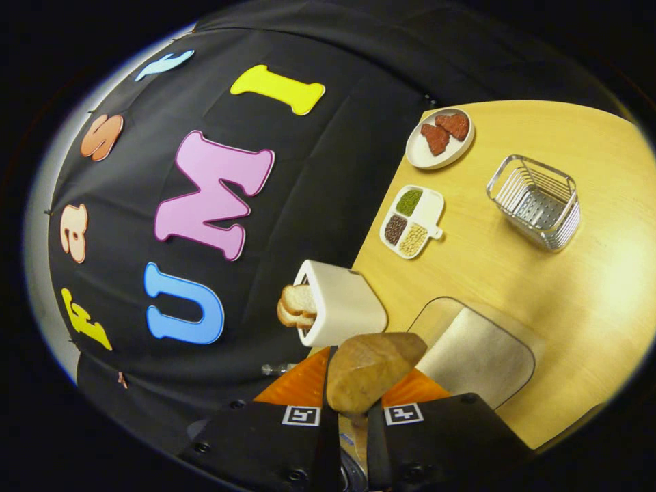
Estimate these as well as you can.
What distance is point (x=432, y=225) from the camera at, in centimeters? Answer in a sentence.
Point (x=432, y=225) has a depth from the camera of 39.5 centimeters.

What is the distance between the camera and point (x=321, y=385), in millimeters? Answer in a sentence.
Point (x=321, y=385) is at a depth of 84 millimeters.

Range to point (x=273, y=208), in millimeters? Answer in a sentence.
The camera sees point (x=273, y=208) at a depth of 606 millimeters.

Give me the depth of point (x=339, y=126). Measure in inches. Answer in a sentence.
The camera is separated from point (x=339, y=126) by 23.6 inches.

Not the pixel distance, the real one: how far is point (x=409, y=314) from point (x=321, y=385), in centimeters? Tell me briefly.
Straight-line distance, point (x=409, y=314) to point (x=321, y=385): 35.4 centimeters.

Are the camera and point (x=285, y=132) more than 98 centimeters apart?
no

